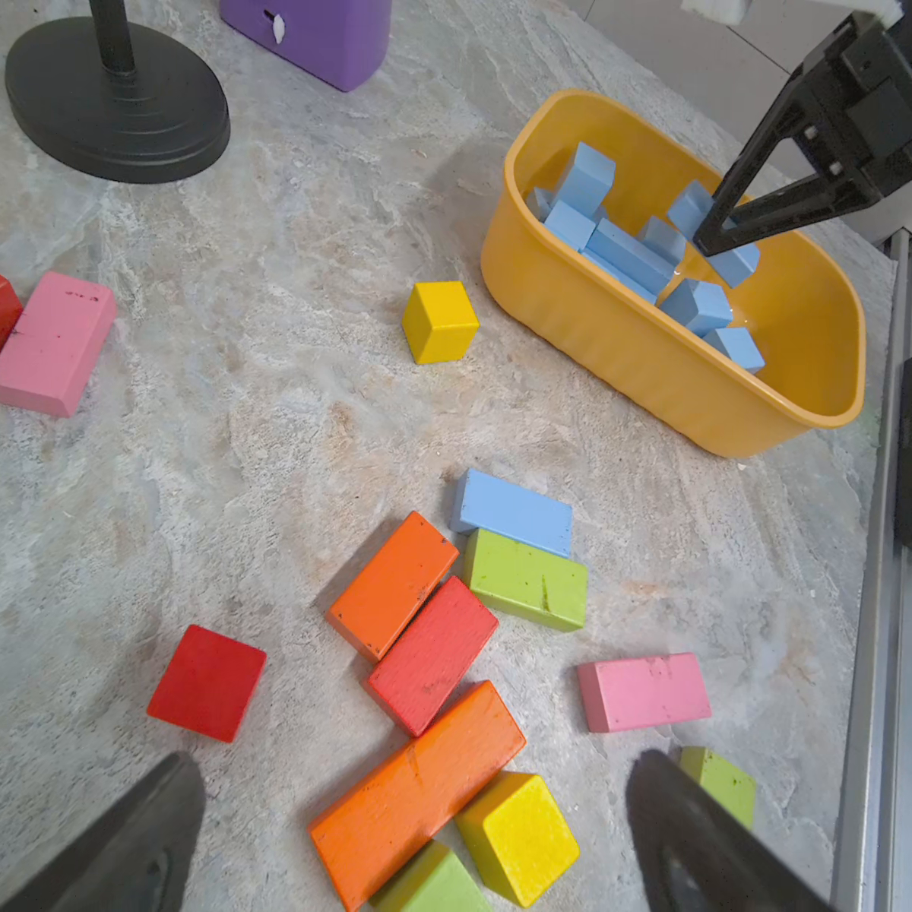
To place the red cube at (209, 682) at the long orange block at (406, 799), the robot would have to move it horizontally to the right in the image.
Along the image's vertical axis, the red cube at (209, 682) is displaced from the yellow cube at (513, 828) in this direction: up.
To place the red cube at (209, 682) at the yellow cube at (513, 828), the robot would have to move it horizontally to the right in the image.
